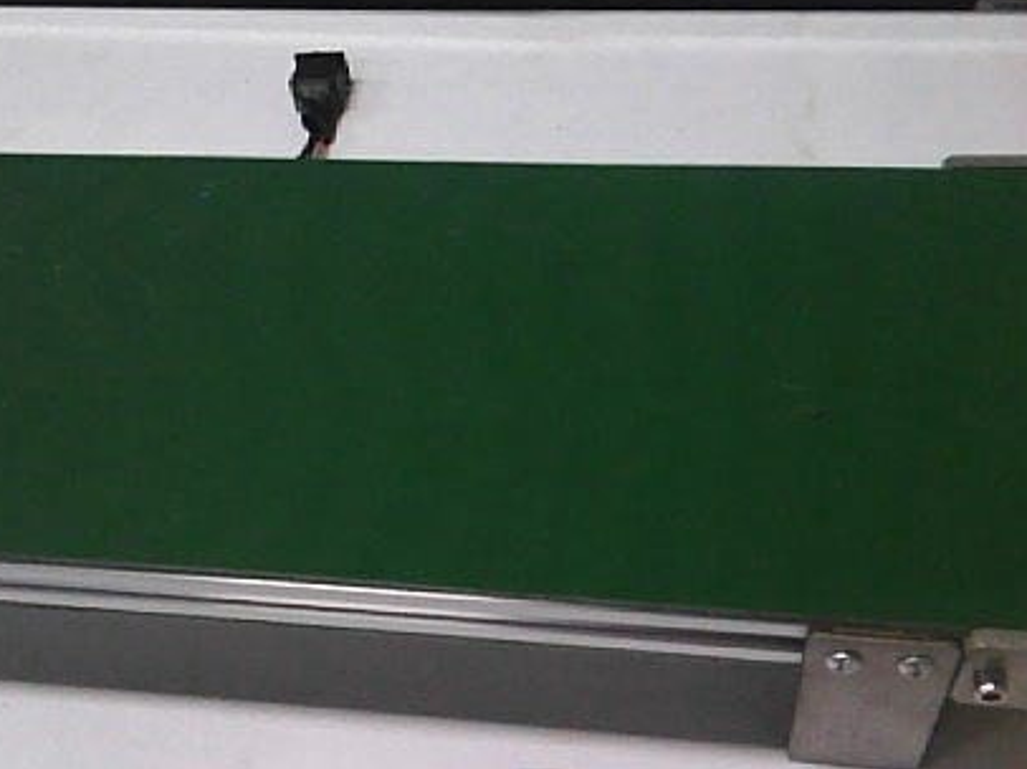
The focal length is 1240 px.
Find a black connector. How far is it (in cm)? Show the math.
Pixel: (319, 87)
Edge pixels: (317, 54), (329, 141)
Size in the image = √((329 − 317)² + (141 − 54)²) = 88 px
True size ≈ 3.5 cm
Depth = focal length × true size / size in the image = 1240 × 3.5 / 88 = 49.3 cm
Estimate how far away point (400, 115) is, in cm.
49.9
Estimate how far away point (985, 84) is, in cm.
47.1
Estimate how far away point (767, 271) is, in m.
0.338
